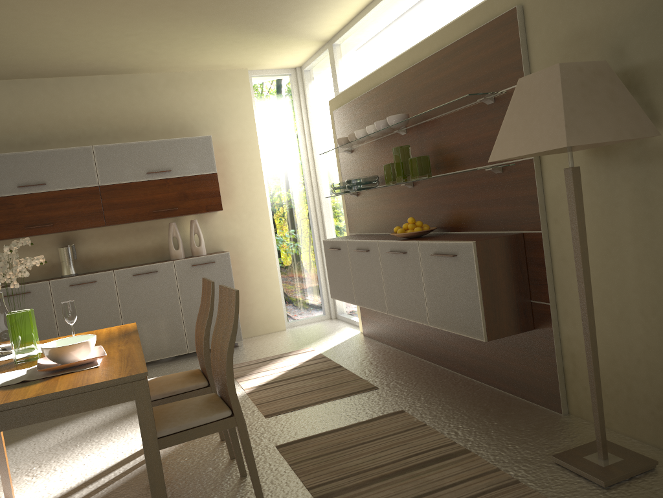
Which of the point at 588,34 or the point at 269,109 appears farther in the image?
the point at 269,109

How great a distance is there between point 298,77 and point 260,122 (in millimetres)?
699

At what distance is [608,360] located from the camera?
2.90 m

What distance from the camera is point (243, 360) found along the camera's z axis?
549 cm

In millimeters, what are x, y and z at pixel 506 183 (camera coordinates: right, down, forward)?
(1027, -381, 3365)

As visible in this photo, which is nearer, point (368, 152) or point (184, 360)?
point (368, 152)

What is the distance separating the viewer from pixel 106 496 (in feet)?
9.90

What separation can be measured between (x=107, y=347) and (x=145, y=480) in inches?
32.0

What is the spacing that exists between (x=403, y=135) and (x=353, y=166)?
1039 millimetres

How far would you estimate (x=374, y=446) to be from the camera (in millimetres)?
3160

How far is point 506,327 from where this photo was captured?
3.27 m

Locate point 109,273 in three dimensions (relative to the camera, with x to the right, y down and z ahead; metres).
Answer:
(-2.18, 0.24, 5.64)

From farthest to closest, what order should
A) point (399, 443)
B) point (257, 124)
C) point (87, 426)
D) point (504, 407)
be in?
point (257, 124) > point (87, 426) > point (504, 407) > point (399, 443)

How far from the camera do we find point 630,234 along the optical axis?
2662mm

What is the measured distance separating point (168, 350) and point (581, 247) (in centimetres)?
445

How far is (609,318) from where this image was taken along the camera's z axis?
9.37ft

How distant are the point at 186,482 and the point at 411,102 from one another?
2.93 m

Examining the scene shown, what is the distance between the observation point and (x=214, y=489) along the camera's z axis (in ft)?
9.60

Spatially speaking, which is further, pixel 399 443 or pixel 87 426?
pixel 87 426

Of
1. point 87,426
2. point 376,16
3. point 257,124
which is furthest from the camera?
point 257,124

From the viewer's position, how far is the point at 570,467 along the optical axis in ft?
8.51

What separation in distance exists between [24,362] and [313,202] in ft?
14.3

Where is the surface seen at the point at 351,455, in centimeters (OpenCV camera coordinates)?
(11, 111, 309)
